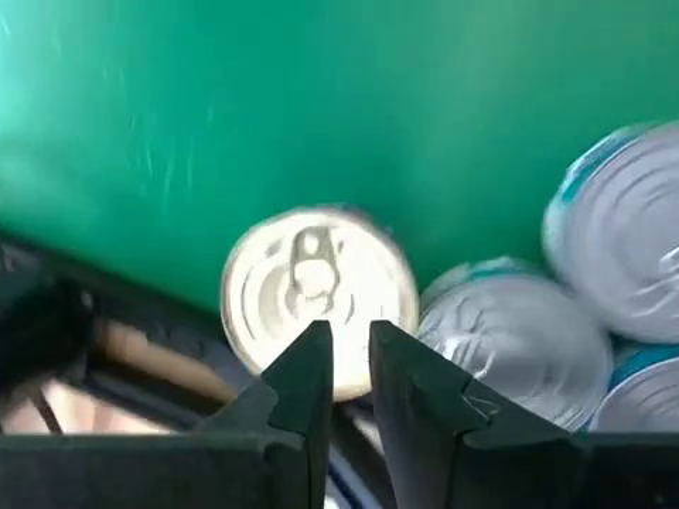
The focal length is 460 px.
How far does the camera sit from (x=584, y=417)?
196mm

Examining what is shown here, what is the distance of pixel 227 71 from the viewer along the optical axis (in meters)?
0.217

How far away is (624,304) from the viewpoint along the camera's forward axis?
181 mm

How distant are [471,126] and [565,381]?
11.6cm

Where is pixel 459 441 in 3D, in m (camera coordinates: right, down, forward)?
(0.015, 0.024, 0.058)

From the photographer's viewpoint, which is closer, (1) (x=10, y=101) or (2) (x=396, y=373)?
(2) (x=396, y=373)

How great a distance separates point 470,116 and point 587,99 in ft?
0.159

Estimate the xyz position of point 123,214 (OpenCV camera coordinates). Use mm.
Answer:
(-118, -22, 242)

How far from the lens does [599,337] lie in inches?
7.40

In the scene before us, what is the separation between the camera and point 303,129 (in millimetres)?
220

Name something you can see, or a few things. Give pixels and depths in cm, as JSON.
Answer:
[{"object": "loose tins", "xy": [320, 296], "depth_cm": 17.2}]

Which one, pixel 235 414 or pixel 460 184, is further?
pixel 460 184

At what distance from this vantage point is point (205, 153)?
0.229 m

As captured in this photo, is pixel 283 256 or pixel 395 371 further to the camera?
pixel 283 256

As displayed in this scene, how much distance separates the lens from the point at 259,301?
6.89 inches

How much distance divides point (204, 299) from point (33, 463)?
0.722ft

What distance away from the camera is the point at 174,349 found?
242mm

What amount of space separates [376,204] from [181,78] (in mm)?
114
